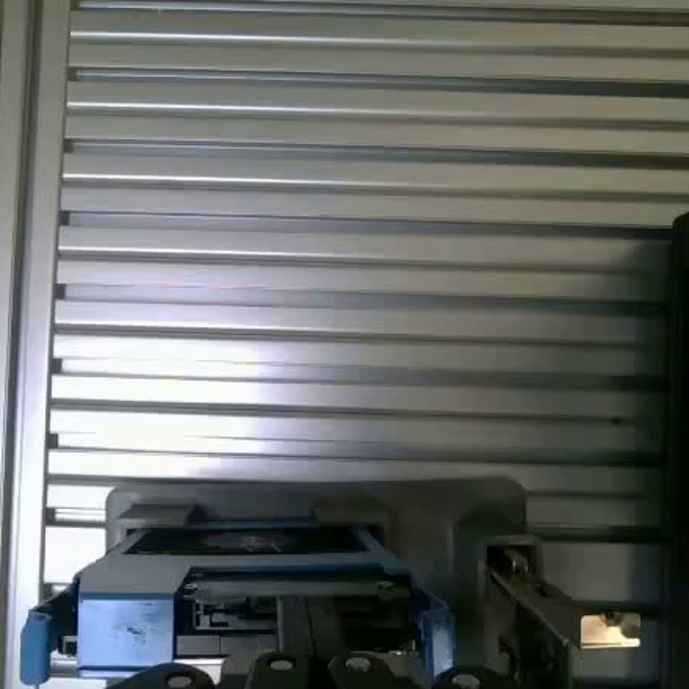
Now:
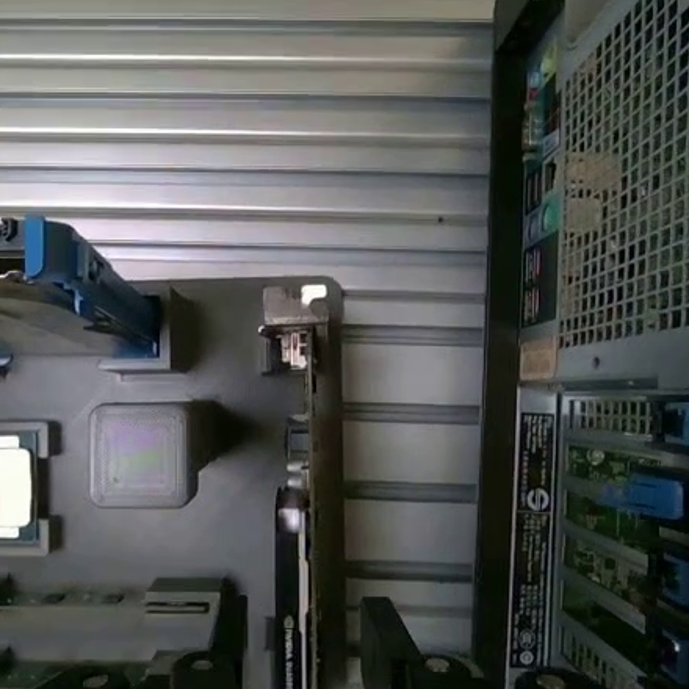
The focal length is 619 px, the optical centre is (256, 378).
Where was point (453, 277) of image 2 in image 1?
[630, 476]
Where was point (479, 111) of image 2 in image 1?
[652, 316]
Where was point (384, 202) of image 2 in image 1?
[562, 404]
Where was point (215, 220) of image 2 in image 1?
[399, 420]
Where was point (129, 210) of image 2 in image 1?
[313, 408]
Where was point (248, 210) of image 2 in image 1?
[431, 410]
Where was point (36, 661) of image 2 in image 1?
out of view
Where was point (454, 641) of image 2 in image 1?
out of view
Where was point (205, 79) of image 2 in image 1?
[387, 279]
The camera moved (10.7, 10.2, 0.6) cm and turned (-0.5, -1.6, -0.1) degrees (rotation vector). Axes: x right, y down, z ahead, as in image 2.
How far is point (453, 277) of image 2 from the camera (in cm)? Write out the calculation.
In image 1: (630, 476)
Lens distortion: small
With the camera's turn undone = (630, 476) rotated by (0.5, 1.6, 0.1) degrees = (653, 473)
Shift in x = 653 − 453 = 200 px
Pixels from centre = 653 − 256 = 397 px
Depth = (focal length × move right − pixels from centre × move ahead) / shift = (619 × 10.7 − 397 × 0.6) / 200 = (6623.3 − 238.2) / 200 = 6385.1 / 200 = 31.9 cm
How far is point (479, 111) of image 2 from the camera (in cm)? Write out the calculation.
In image 1: (652, 316)
Lens distortion: small
With the camera's turn undone = (652, 316) rotated by (0.5, 1.6, 0.1) degrees = (677, 310)
Shift in y = 310 − 111 = 199 px
Pixels from centre = 310 − 378 = -68 px
Depth = (focal length × move down − pixels from centre × move ahead) / shift = (619 × 10.2 − (-68) × 0.6) / 199 = (6313.8 − (-40.8)) / 199 = 6354.6 / 199 = 31.9 cm
